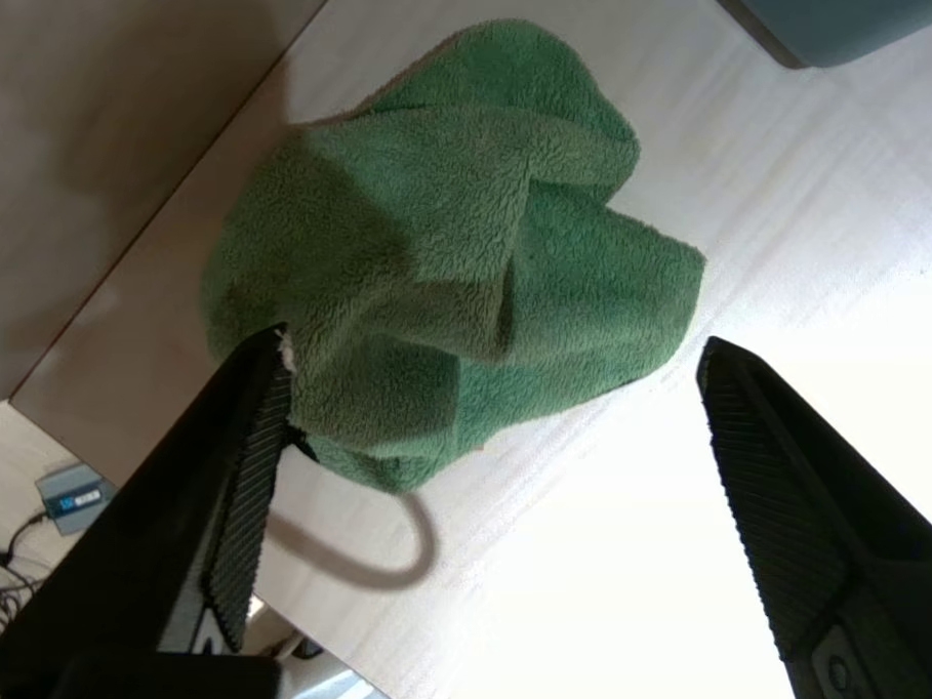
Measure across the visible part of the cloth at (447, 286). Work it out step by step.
True size ~ 13.0 cm
Edges: (349, 112), (524, 421)
Size in the image = sqrt((524 - 349)**2 + (421 - 112)**2) = 355 px
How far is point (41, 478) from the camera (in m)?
1.099
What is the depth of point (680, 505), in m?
0.294
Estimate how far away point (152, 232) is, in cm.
26.7
